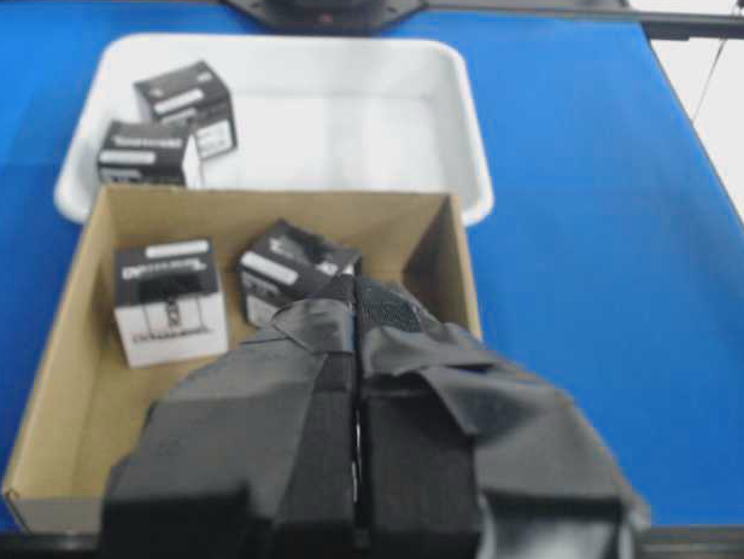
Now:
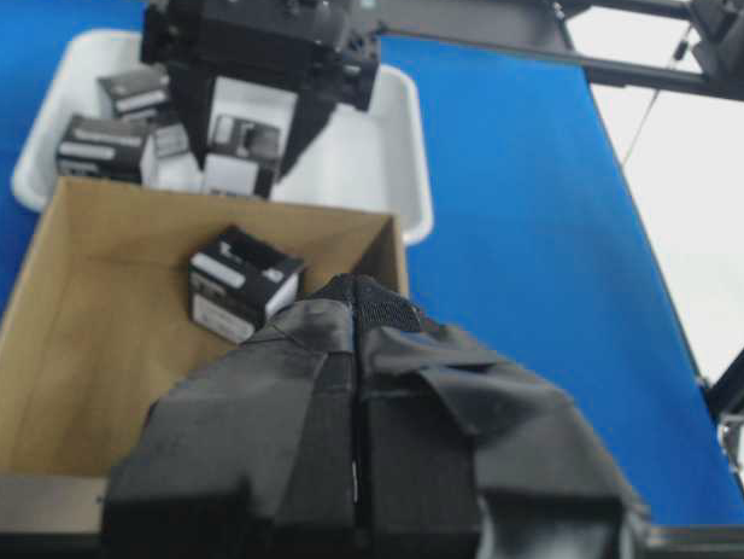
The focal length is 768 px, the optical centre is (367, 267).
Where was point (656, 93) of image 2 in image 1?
[723, 43]
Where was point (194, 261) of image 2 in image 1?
[244, 260]
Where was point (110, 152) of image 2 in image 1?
[151, 156]
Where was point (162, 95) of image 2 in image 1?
[200, 94]
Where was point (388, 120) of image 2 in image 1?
[437, 99]
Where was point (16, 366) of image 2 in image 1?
[68, 383]
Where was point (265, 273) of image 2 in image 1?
[319, 267]
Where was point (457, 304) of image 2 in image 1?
[526, 285]
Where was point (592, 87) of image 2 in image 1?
[653, 43]
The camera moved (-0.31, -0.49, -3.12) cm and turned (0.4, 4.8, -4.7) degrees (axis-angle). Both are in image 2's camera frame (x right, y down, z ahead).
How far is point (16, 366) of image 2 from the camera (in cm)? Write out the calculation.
Same point in image 1: (68, 383)
Lens distortion: small
Corrected for the turn = (68, 383) rotated by (-0.4, -4.8, 4.7) degrees = (-18, 364)
Disparity in x = -18 − 16 = -34 px
Pixels from centre = -18 − 367 = -385 px
Depth = (focal length × move right − pixels from centre × move ahead) ÷ disparity = (768 × (-0.31) − (-385) × (-3.12)) ÷ (-34) = (-238.08 − 1201.2) ÷ (-34) = -1439.28 ÷ (-34) = 42.3 cm
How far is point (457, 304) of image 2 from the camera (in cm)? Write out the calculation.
Same point in image 1: (526, 285)
Lens distortion: small
Corrected for the turn = (526, 285) rotated by (-0.4, -4.8, 4.7) degrees = (458, 300)
Disparity in y = 300 − 304 = -4 px, too small to triangulate
Depth by eye ≈ 56.8 cm
